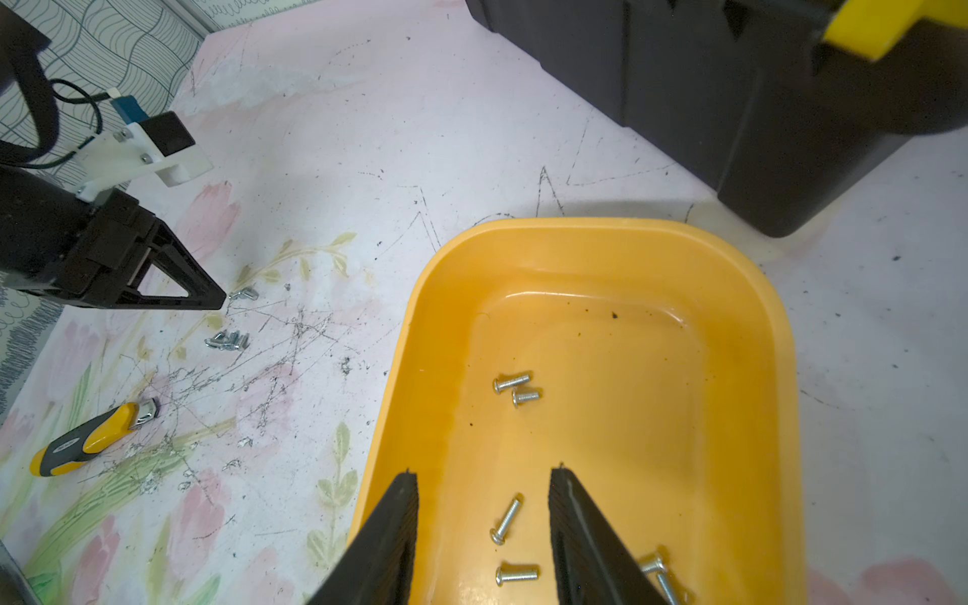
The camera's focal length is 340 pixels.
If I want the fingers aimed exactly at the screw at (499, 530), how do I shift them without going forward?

1 cm right and 11 cm down, roughly.

